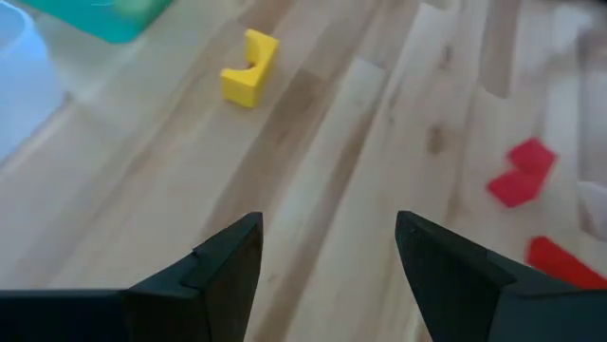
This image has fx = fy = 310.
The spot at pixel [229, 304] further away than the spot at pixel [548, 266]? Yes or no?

no

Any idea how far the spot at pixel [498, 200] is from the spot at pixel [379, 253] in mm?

Best guess: 134 mm.

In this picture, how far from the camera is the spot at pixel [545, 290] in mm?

Close to 56 mm.

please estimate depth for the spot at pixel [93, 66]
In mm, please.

Depth: 258 mm.

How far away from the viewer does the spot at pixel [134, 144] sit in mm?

Close to 237 mm.

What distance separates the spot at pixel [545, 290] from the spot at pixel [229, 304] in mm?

About 65 mm apart.

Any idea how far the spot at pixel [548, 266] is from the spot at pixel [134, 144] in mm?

Roughly 352 mm.

